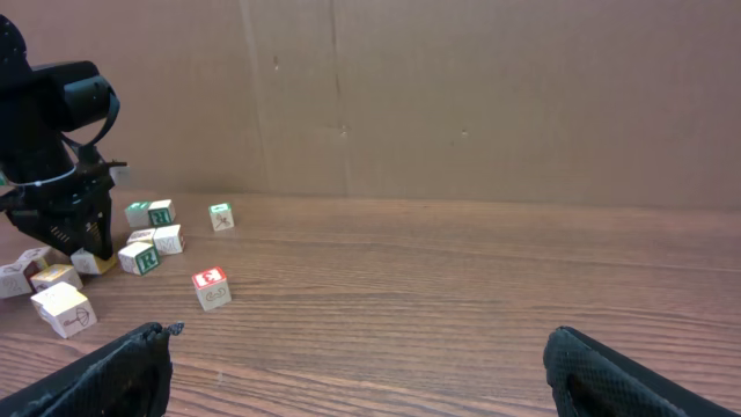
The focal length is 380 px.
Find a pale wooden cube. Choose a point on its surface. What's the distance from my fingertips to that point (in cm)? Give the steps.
Where the fingertips would meet: pixel (366, 345), depth ≈ 9.5 cm
Pale wooden cube: pixel (210, 279), depth ≈ 39.7 cm
Ahead = object depth - fingertip depth = 39.7 - 9.5 = 30.2 cm
Right of the fingertips ≈ -16.6 cm
Down from the fingertips ≈ 4.2 cm
Distance = √(ahead² + right² + down²) = √(30.2² + (-16.6)² + 4.2²) = 34.7 cm
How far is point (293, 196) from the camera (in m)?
0.670
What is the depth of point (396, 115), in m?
0.582
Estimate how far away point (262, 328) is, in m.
0.370
